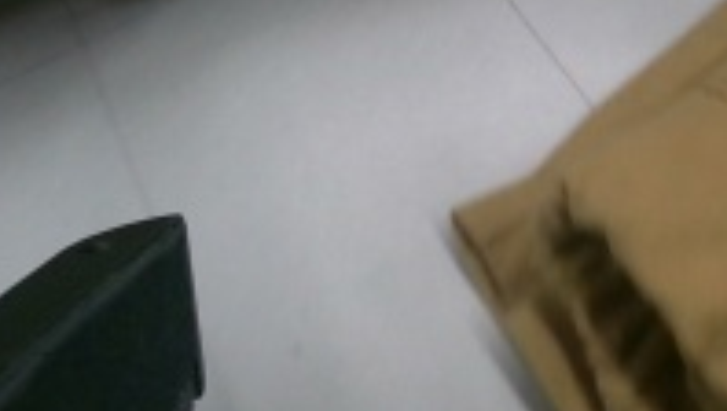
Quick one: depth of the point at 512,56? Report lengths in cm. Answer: Approximately 17.3 cm.
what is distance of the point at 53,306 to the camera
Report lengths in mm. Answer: Approximately 76 mm.
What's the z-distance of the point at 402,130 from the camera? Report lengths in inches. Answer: Approximately 6.8 in.
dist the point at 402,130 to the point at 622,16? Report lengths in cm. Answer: Approximately 5.6 cm.
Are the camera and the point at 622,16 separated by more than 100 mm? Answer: Yes.
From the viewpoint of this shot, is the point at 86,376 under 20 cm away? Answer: Yes.
